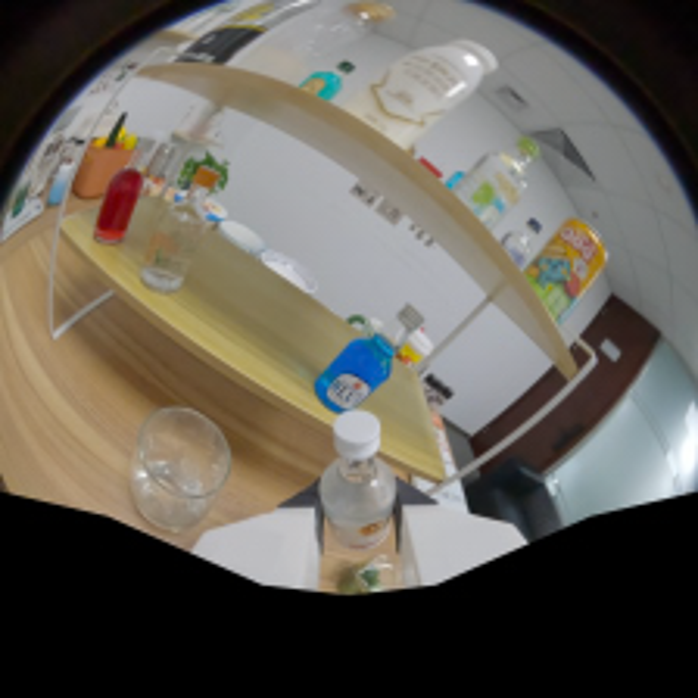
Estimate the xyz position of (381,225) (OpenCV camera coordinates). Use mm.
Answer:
(229, -883, 1772)

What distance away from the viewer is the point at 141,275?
157 mm

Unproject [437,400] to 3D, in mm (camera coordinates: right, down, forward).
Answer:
(259, 145, 759)

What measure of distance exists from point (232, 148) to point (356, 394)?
82.85 inches

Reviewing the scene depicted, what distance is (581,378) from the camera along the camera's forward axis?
0.17m

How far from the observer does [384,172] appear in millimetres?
143

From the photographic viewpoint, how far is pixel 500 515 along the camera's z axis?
122.7cm

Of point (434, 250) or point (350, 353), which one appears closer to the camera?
point (350, 353)

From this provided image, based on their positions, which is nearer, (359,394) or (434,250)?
(359,394)

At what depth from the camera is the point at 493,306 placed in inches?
81.41

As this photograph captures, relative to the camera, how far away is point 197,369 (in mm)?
341

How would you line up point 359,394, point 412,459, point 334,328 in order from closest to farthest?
point 359,394 → point 412,459 → point 334,328

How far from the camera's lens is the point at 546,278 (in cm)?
15.9

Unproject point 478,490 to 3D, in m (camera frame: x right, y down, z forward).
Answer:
(0.865, 0.939, 1.502)

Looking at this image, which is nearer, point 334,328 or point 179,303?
point 179,303

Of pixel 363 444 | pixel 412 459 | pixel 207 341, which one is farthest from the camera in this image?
pixel 412 459

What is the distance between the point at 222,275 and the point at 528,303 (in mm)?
266

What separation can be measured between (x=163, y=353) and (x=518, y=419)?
3.00m

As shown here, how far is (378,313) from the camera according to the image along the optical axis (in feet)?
6.96

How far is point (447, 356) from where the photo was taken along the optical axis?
232.2 centimetres

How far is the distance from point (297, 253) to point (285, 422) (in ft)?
5.68

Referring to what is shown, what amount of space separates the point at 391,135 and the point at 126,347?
14.60 inches

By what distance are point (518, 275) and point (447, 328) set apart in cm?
216.9
